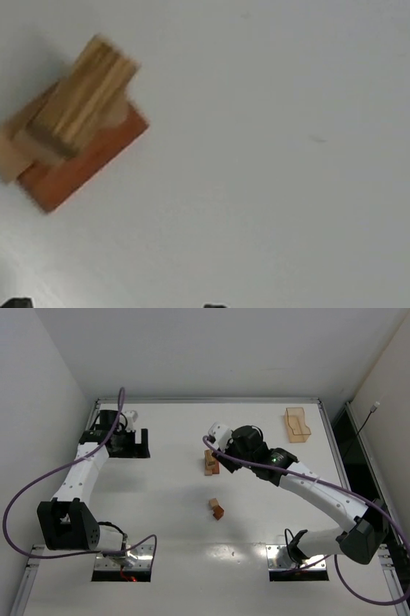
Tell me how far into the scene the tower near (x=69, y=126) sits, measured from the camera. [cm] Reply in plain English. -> The scene depth at the tower near (x=69, y=126) is 29.4 cm.
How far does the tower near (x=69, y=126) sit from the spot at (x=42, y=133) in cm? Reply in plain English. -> The distance from the spot at (x=42, y=133) to the tower near (x=69, y=126) is 1.8 cm.
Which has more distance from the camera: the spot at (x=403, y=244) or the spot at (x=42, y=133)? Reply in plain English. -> Of the spot at (x=42, y=133) and the spot at (x=403, y=244), the one farther from the camera is the spot at (x=403, y=244).
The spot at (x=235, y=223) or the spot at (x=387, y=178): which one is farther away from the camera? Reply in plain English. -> For the spot at (x=235, y=223) versus the spot at (x=387, y=178), the deeper object is the spot at (x=387, y=178).
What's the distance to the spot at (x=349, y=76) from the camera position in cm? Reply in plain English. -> The camera sees the spot at (x=349, y=76) at a depth of 47.8 cm.
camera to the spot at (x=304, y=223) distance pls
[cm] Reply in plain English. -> The spot at (x=304, y=223) appears at a camera distance of 44.0 cm.
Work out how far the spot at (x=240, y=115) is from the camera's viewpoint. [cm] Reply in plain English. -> From the viewpoint of this photo, the spot at (x=240, y=115) is 42.8 cm away.
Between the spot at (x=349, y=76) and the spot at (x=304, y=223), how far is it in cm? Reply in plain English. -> The spot at (x=304, y=223) and the spot at (x=349, y=76) sit about 12.3 cm from each other.
